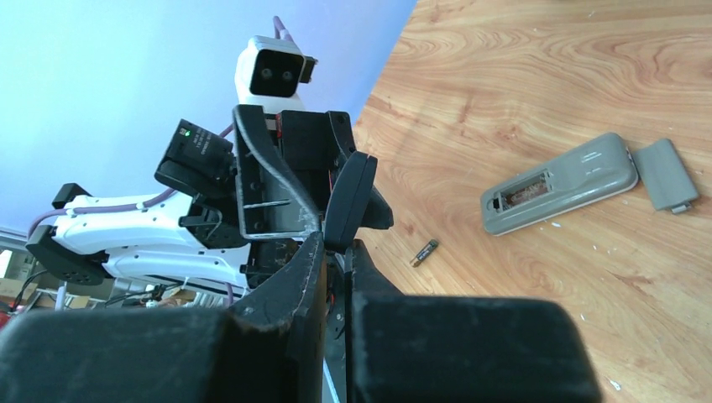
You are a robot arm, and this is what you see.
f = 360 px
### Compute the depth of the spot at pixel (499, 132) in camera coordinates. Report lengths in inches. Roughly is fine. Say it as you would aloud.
sixteen inches

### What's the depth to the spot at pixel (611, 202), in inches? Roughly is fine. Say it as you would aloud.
eleven inches

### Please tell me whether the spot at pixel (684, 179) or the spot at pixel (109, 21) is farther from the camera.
the spot at pixel (109, 21)

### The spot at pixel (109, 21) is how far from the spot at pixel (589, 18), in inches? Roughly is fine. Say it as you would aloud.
twenty-eight inches

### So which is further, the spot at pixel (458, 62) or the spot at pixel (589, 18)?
the spot at pixel (458, 62)

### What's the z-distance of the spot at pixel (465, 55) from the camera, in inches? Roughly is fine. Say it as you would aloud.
twenty inches

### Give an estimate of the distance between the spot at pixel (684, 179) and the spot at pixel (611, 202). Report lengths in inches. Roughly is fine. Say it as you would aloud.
two inches

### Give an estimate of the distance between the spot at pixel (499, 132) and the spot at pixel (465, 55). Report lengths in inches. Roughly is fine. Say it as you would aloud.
seven inches

